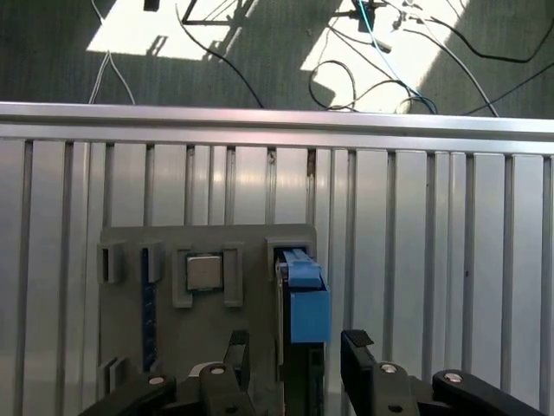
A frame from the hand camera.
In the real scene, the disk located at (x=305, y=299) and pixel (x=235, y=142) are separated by 20 centimeters, point to point.
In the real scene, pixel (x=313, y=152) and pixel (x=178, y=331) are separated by 22 centimeters, point to point.
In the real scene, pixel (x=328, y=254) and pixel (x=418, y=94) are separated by 107 centimeters, point to point.
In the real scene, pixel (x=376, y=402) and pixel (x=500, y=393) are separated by 4 centimeters, point to point.
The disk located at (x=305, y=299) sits 18 centimeters from the camera.
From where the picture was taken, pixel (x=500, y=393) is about 10 centimeters away.
